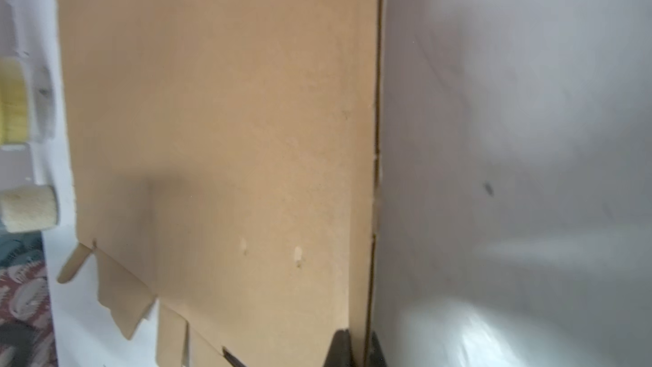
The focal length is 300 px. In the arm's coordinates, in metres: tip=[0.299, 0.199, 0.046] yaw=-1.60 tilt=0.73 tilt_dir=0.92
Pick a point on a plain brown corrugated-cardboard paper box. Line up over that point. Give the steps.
Plain brown corrugated-cardboard paper box: pixel (220, 8)
Spot straight below the gripper: (402, 301)
Gap right in the image ≈ -0.082 m
Gap up in the image ≈ 0.119 m
Image right, in the arm's axes = (cos(yaw), sin(yaw)) = (cos(-1.60), sin(-1.60)) = (-0.029, -1.000)
Image up, in the arm's axes = (-sin(yaw), cos(yaw)) = (1.000, -0.029)
Move = gap right · image right + gap up · image up = -0.082 · (-0.029, -1.000) + 0.119 · (1.000, -0.029) = (0.121, 0.079) m
New position = tip + move = (0.299, 0.199) + (0.121, 0.079) = (0.420, 0.278) m
Distance to move = √(0.121² + 0.079²) = 0.145 m
Lined up already (within 0.02 m)? 0.145 ≥ 0.02, so no
